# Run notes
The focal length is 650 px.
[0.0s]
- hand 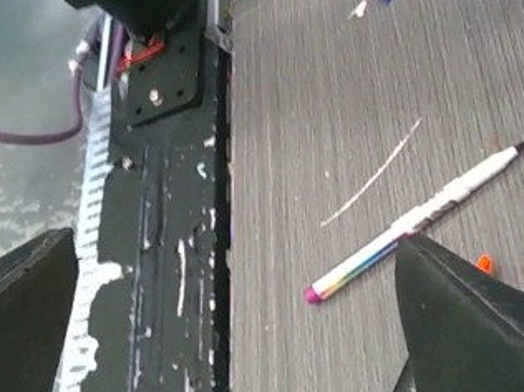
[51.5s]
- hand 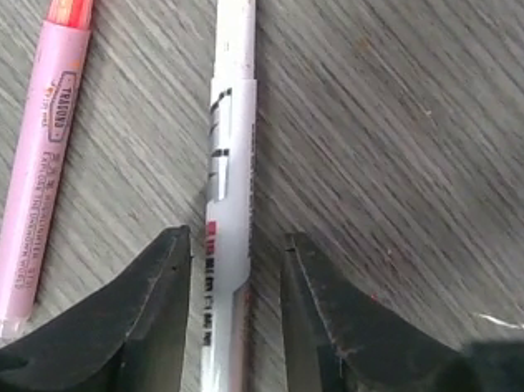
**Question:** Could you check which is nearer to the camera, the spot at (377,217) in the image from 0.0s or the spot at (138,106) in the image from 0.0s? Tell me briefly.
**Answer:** That would be the spot at (377,217) in the image from 0.0s.

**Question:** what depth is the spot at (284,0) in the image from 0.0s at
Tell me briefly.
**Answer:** Estimated at 45.3cm.

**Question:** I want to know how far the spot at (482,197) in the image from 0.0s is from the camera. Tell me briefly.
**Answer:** Maybe 32.1cm.

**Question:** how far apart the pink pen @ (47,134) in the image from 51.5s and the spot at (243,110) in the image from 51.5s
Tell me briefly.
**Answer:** Approximately 4.7cm.

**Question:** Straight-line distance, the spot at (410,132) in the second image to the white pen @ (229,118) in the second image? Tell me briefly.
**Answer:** About 3.9cm.

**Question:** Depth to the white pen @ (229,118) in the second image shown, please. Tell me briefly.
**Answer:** The depth is 14.2cm.

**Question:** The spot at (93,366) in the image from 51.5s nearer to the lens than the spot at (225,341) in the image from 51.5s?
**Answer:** Yes.

